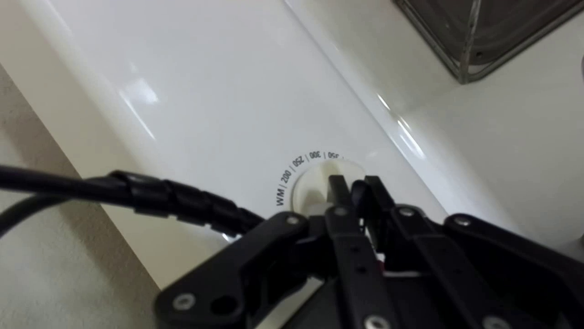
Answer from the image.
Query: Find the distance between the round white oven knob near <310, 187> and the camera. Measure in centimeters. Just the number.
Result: 18.8
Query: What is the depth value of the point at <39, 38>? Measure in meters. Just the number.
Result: 0.174
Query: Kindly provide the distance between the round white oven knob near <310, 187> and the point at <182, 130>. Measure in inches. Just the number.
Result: 3.0
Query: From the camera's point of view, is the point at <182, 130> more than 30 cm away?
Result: no
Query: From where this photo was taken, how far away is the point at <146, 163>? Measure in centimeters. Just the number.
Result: 16.4
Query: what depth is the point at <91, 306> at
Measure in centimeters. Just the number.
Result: 28.5
